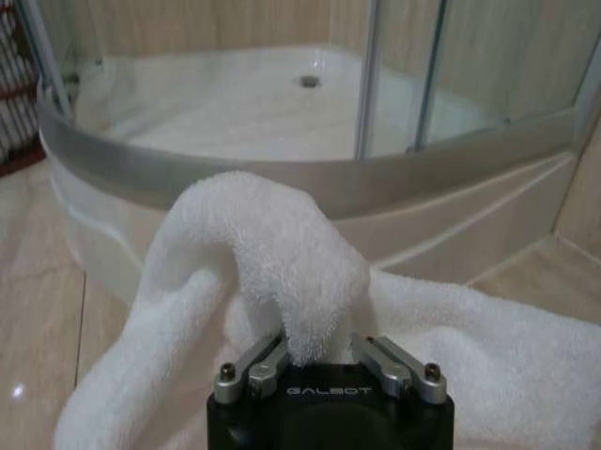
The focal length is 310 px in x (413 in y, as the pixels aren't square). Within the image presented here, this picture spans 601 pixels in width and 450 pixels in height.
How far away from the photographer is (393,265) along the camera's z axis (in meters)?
0.368
